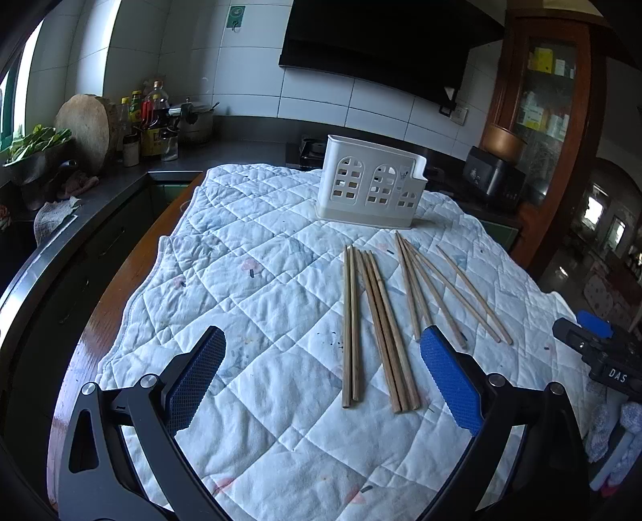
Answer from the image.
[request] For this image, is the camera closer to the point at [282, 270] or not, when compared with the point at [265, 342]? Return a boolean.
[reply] False
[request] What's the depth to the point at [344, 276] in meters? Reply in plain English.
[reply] Measured from the camera, the point at [344, 276] is 0.311 metres away.
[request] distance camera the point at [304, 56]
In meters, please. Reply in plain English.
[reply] The point at [304, 56] sits 0.803 metres from the camera.
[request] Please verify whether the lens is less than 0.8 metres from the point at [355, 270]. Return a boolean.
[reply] True
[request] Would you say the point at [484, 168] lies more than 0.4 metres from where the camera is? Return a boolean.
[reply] True
